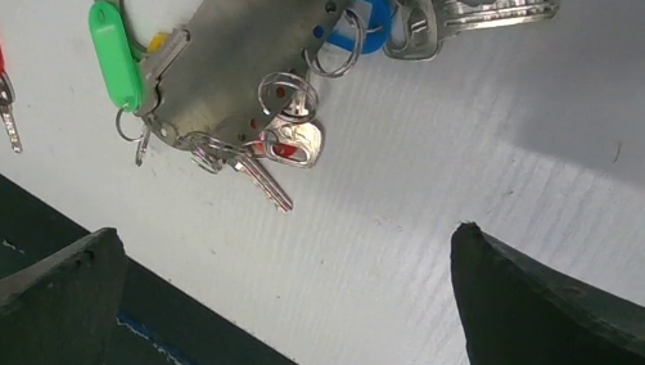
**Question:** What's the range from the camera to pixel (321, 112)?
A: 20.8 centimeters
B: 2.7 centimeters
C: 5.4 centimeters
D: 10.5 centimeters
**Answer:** A

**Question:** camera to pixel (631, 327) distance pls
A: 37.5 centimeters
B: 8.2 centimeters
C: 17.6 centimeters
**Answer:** B

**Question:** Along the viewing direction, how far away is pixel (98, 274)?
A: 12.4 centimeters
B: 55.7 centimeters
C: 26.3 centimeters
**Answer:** A

